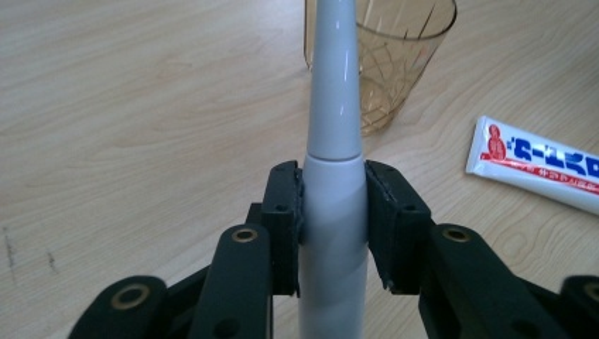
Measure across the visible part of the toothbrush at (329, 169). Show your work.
True size ≈ 1.8 cm
Edge pixels: (304, 169), (363, 169)
Size in the image = 363 − 304 = 59 px
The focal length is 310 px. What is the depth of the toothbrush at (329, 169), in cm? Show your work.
Depth = focal length × true size / size in the image = 310 × 1.8 / 59 = 9.5 cm
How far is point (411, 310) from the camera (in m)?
0.198
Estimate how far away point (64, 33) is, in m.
0.288
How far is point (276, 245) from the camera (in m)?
0.077
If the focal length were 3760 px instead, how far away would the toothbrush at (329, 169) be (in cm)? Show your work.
Depth = focal length × true size / size in the image = 3760 × 1.8 / 59 = 114.7 cm
